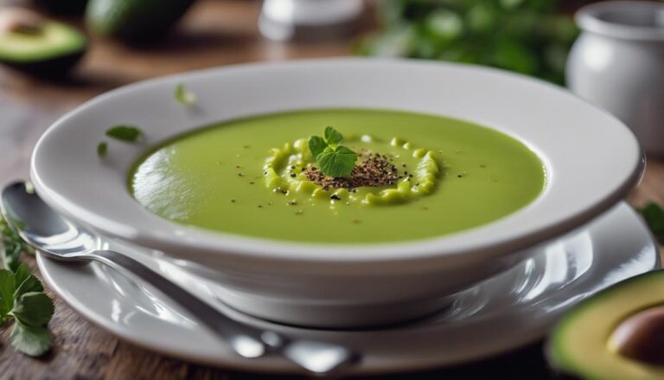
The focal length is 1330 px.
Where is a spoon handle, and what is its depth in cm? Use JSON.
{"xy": [233, 328], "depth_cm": 48.5}
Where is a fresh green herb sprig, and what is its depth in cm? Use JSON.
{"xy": [332, 154], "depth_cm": 57.3}
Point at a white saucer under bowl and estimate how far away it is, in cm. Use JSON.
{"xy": [397, 346], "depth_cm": 48.1}
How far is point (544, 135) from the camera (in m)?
0.626
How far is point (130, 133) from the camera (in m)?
0.629
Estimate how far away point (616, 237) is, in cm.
57.1
